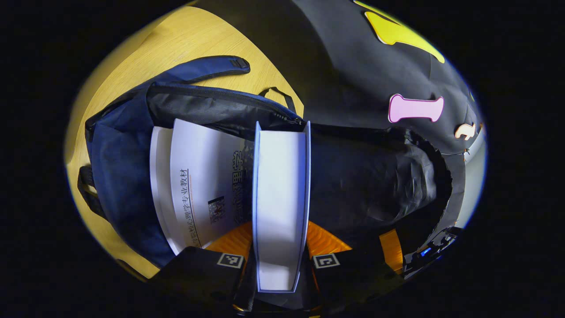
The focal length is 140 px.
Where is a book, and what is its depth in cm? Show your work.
Pixel: (280, 185)
Endpoints: (252, 208), (308, 210)
Size in the image = √((308 - 252)² + (210 - 208)²) = 56 px
Actual size ≈ 4.2 cm
Depth = focal length × actual size / size in the image = 140 × 4.2 / 56 = 10.5 cm
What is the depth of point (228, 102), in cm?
14.0
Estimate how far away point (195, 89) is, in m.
0.103
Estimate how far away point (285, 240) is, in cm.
9.4
